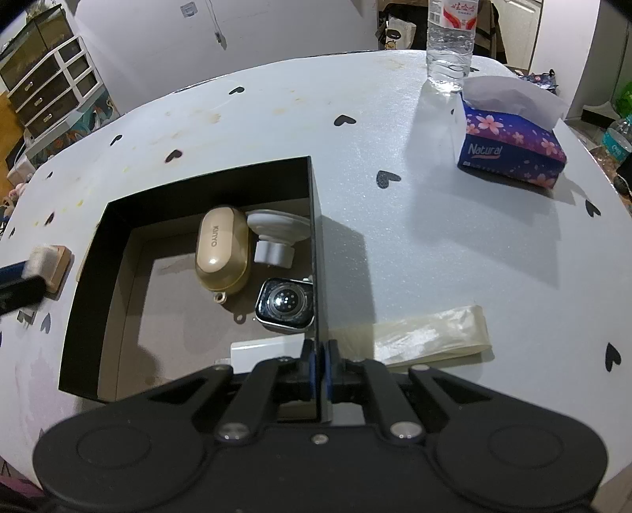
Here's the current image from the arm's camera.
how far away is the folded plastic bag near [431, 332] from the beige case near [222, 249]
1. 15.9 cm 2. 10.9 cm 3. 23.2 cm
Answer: 1. 15.9 cm
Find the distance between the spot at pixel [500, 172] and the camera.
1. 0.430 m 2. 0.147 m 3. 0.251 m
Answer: 3. 0.251 m
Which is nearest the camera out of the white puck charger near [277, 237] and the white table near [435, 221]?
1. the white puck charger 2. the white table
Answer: 1. the white puck charger
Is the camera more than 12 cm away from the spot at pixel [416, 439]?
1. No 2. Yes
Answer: 1. No
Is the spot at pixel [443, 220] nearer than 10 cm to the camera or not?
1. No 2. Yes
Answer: 1. No
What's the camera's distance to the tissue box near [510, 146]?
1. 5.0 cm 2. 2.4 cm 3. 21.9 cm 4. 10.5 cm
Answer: 3. 21.9 cm
